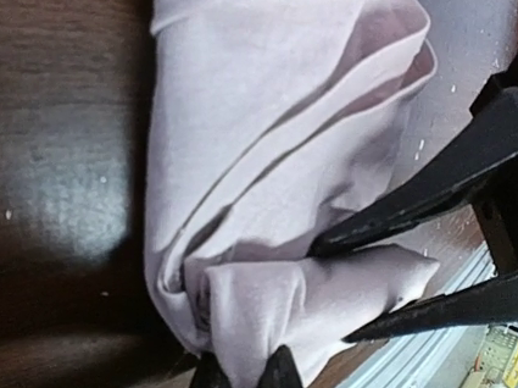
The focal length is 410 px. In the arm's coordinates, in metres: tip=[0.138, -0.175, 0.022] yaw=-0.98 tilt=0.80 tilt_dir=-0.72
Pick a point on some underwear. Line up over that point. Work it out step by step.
Underwear: pixel (268, 93)
Going straight down, the gripper lands at: (203, 332)
Gap right in the picture: about 0.015 m
Gap up in the picture: about 0.064 m
Picture right, in the arm's axes = (cos(yaw), sin(yaw)) = (cos(-0.98), sin(-0.98)) = (0.557, -0.830)
Picture up, in the arm's axes = (-sin(yaw), cos(yaw)) = (0.830, 0.557)
Move = gap right * picture right + gap up * picture up = 0.015 * (0.557, -0.830) + 0.064 * (0.830, 0.557) = (0.061, 0.023) m
Goal = tip + move = (0.138, -0.175) + (0.061, 0.023) = (0.199, -0.152) m
Length of the move = sqrt(0.061^2 + 0.023^2) = 0.065 m
Lined up before the move (within 0.02 m)? 0.065 >= 0.02, so no
